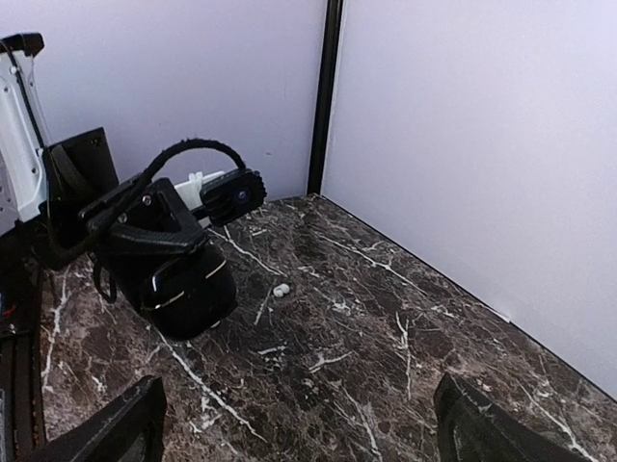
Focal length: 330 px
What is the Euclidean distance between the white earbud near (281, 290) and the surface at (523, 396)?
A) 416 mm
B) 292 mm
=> A
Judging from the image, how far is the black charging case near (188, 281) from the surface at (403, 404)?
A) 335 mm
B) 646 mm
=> A
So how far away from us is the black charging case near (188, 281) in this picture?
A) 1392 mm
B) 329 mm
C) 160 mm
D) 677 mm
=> C
